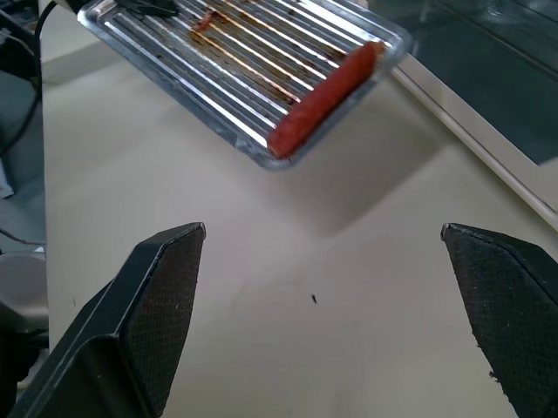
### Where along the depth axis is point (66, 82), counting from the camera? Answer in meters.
0.383 meters

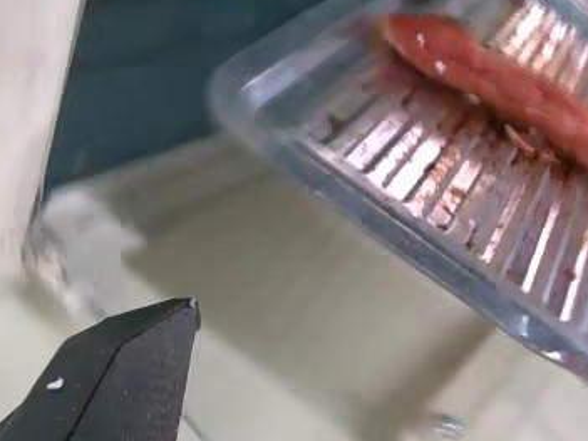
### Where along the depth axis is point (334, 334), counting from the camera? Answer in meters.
0.260 meters

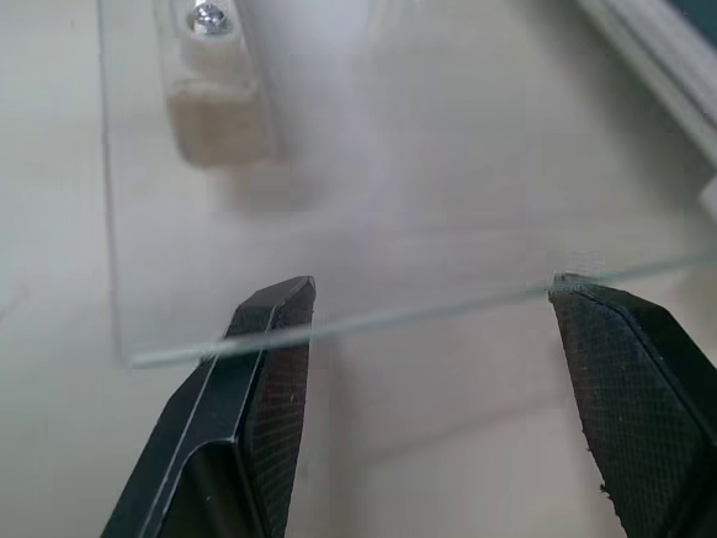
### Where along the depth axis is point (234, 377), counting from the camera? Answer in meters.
0.067 meters

